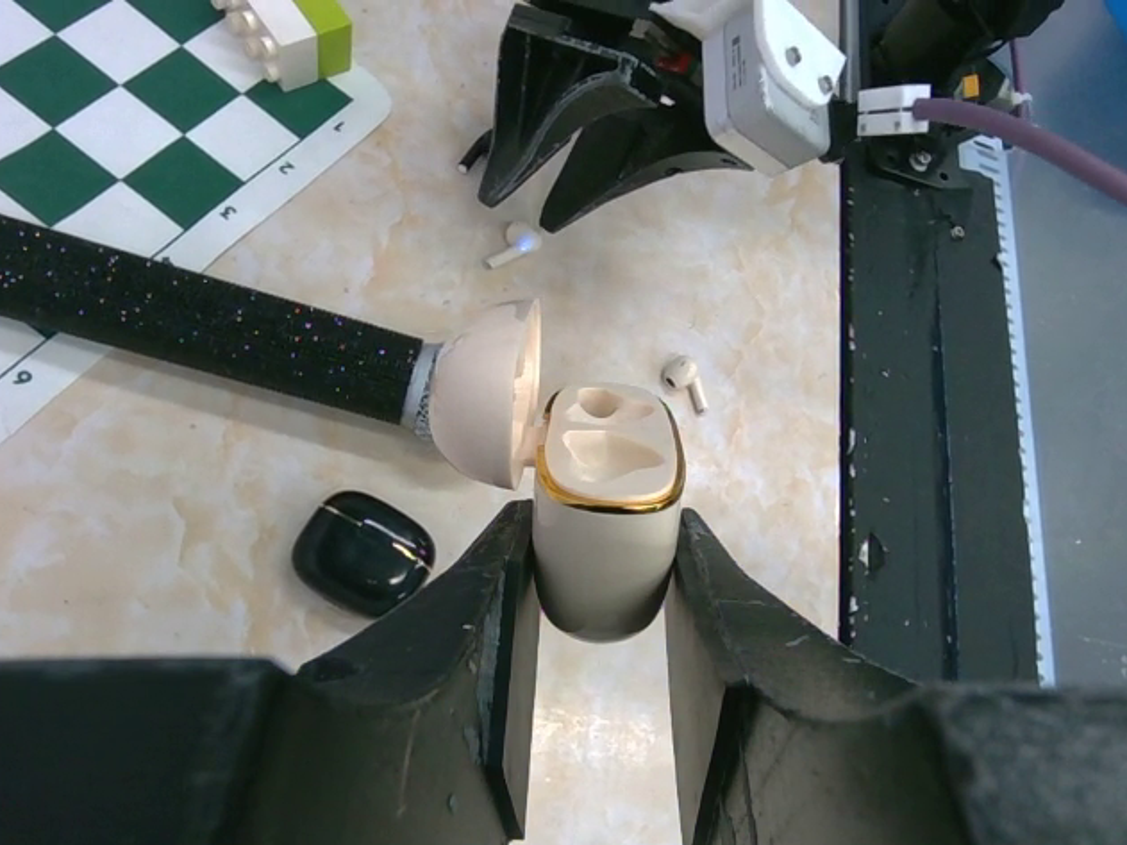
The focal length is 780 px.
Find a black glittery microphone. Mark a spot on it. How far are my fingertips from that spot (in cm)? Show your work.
Where the fingertips would meet: at (600, 529), depth ~ 14.9 cm
Black glittery microphone: at (74, 286), depth ~ 29.5 cm
Ahead = object depth - fingertip depth = 29.5 - 14.9 = 14.6 cm
Right of the fingertips ~ -20.3 cm
Down from the fingertips ~ -7.4 cm
Distance = sqrt(ahead**2 + right**2 + down**2) = sqrt(14.6**2 + (-20.3)**2 + (-7.4)**2) = 26.1 cm
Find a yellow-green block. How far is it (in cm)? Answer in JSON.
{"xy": [338, 49], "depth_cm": 38.3}
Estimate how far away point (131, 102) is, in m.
0.360
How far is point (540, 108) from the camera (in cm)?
34.2
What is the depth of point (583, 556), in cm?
10.9
